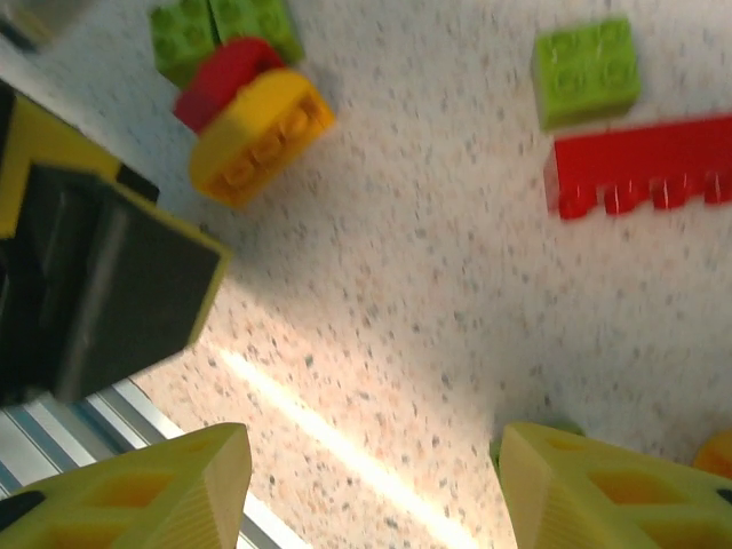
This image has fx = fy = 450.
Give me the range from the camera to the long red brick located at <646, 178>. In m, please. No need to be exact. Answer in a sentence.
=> Measured from the camera, the long red brick located at <646, 178> is 0.14 meters away.
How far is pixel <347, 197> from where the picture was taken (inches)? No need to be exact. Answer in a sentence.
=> In camera coordinates, pixel <347, 197> has a depth of 8 inches.
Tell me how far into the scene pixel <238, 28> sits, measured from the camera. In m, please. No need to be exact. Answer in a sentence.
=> Pixel <238, 28> is at a depth of 0.20 meters.
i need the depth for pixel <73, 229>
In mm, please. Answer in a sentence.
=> Pixel <73, 229> sits 102 millimeters from the camera.
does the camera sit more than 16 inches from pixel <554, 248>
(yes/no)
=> No.
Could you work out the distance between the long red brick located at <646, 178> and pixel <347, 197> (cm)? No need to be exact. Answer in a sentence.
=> The estimated distance from pixel <347, 197> to the long red brick located at <646, 178> is 11 centimeters.
